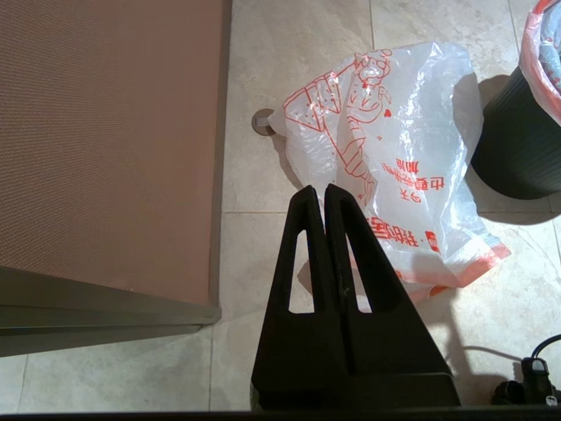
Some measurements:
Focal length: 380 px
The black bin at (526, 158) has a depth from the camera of 583 millimeters.
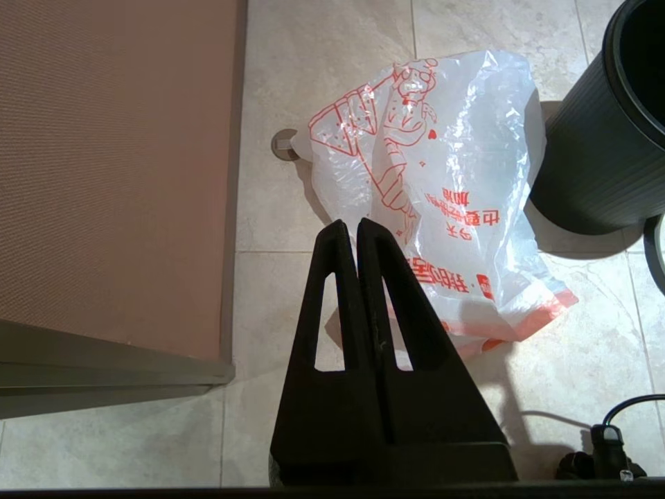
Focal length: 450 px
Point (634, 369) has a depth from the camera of 674 millimeters.
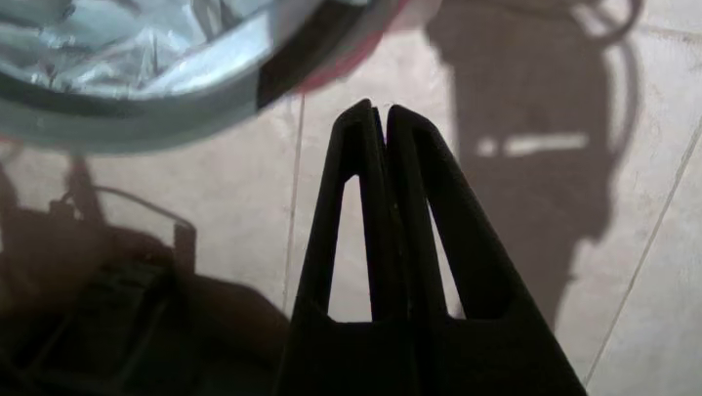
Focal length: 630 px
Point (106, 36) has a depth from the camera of 240 millimeters.
